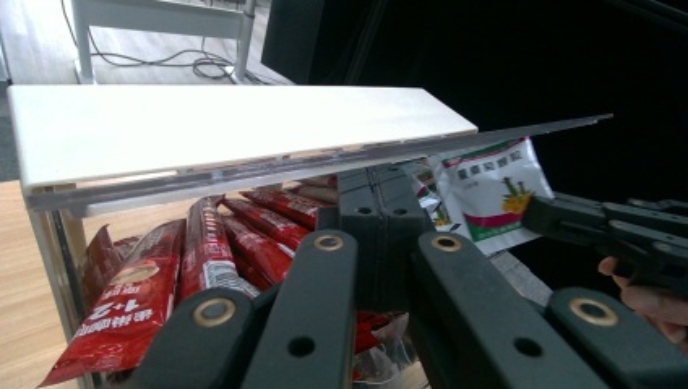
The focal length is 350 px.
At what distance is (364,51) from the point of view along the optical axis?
63.44 inches

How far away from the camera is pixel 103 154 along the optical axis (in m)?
0.13

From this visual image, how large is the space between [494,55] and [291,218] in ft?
3.96

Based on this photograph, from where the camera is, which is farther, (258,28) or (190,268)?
(258,28)

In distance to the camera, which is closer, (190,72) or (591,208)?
(591,208)

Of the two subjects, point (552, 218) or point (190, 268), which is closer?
point (190, 268)

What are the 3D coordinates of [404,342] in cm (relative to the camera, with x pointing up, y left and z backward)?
(-13.7, -5.6, -32.6)

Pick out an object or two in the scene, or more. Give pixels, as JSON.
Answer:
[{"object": "raised clear lid panel", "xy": [502, 135]}]

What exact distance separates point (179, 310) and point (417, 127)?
0.690ft

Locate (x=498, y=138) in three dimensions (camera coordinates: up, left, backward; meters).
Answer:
(0.037, -0.101, -0.230)

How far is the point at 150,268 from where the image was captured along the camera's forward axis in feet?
0.44

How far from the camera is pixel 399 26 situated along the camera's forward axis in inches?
57.02

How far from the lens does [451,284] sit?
66 millimetres

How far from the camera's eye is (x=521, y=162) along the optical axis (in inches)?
9.00

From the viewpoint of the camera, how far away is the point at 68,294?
0.11 meters

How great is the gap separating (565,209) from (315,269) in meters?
0.20

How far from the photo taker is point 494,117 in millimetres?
1222

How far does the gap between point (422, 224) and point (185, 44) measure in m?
2.63
